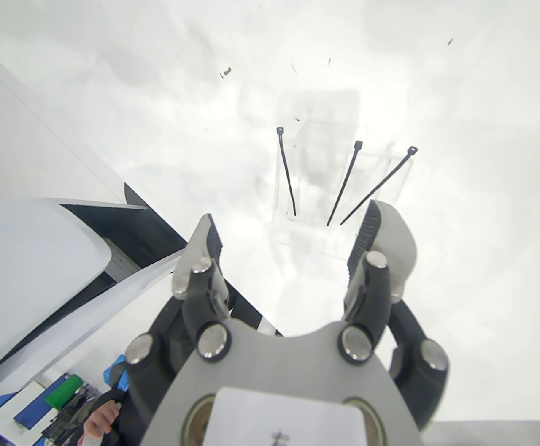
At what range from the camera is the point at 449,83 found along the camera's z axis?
0.431 feet

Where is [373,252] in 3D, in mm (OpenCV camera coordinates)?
(38, 19, 82)

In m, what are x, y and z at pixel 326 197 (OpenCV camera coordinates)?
(0.040, -0.012, 0.188)

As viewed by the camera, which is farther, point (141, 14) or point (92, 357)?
point (92, 357)

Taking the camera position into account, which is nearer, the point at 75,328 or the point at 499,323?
the point at 499,323

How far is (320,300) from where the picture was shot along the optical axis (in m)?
0.245

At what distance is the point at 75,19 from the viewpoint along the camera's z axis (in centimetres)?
18.6

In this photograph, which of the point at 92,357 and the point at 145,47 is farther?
the point at 92,357

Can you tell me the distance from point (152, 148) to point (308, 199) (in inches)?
7.69

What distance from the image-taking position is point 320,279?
0.232m

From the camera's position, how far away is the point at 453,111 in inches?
5.38

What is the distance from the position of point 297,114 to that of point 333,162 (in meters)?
0.053

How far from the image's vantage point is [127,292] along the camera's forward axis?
32.9 centimetres

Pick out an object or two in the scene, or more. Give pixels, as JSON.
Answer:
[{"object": "zip ties", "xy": [346, 182]}, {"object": "clear holder", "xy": [317, 189]}]

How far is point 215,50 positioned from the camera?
6.45 inches

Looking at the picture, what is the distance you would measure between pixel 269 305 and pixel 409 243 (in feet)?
0.802

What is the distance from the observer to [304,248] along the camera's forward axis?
22.0 centimetres

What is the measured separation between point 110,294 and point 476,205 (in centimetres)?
47.9
